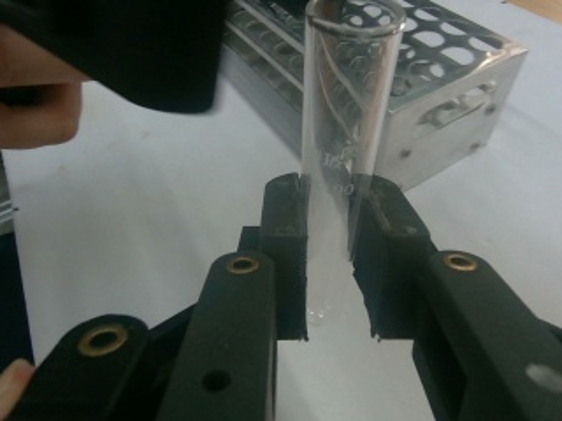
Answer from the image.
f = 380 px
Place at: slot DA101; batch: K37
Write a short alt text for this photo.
A dark two-jawed gripper holds a clear glass test tube in front of a metal rack.
I'd like to know which is nearer the camera: pixel (195, 148) or pixel (78, 321).
pixel (78, 321)
what is the distance from camera to the metal rack near (418, 60) minus the distance to pixel (294, 262)
Answer in centimeters. Number only.
13.3
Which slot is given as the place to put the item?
The item should go in slot DA101.
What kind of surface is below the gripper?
A plain white tabletop or covering
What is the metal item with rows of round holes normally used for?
It is normally used to hold tubes upright.
